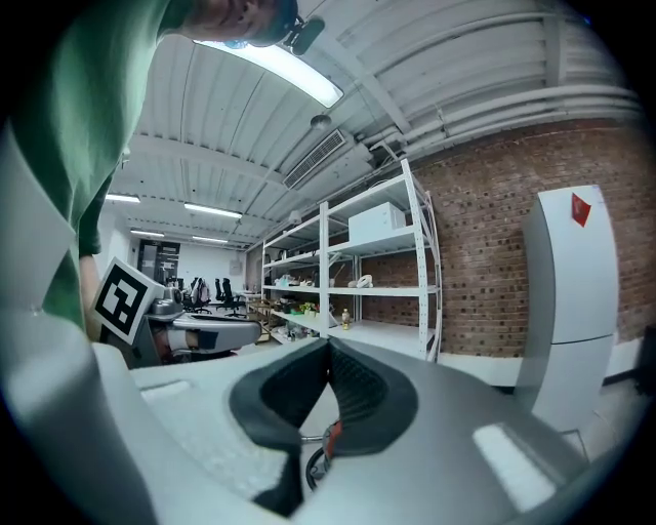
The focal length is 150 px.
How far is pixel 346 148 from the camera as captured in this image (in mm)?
1552

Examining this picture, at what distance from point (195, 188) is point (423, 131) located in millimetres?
3774

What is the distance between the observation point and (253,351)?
2.043 metres

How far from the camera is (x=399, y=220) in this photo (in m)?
1.197

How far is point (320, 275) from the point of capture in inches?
63.08

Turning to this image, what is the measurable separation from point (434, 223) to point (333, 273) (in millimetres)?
1529

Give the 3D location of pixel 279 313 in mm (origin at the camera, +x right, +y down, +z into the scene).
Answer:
(-796, 794, 2298)

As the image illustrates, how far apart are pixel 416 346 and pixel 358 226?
3.515ft

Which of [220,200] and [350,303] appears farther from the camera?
[220,200]

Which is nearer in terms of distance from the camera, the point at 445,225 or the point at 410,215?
the point at 445,225

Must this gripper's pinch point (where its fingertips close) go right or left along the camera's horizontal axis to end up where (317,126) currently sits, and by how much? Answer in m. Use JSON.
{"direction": "left", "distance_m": 0.108}

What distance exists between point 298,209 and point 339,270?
2155 millimetres

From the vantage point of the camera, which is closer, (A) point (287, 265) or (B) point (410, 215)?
(B) point (410, 215)

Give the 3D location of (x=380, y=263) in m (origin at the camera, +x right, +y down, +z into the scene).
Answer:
(0.609, 0.003, 1.799)

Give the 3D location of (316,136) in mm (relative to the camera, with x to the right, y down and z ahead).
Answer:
(-174, -1589, 1628)

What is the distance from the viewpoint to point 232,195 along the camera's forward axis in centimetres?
277.4

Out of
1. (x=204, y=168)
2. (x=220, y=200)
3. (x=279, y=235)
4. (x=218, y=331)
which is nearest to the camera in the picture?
(x=218, y=331)

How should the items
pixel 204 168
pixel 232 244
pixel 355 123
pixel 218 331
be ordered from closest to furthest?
pixel 218 331
pixel 355 123
pixel 204 168
pixel 232 244

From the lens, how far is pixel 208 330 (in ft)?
0.439

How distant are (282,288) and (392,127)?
2.517m

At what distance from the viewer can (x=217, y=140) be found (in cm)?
144.5

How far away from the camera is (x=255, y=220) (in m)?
3.952

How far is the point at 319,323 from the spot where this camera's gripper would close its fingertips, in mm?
1751

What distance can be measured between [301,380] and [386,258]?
180.7cm

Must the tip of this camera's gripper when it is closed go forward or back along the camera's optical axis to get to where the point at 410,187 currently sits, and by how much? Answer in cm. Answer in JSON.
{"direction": "forward", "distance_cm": 84.8}

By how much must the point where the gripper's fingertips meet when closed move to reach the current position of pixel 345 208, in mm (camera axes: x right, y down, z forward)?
(169, -605, 1412)

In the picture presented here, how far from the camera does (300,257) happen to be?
6.292ft
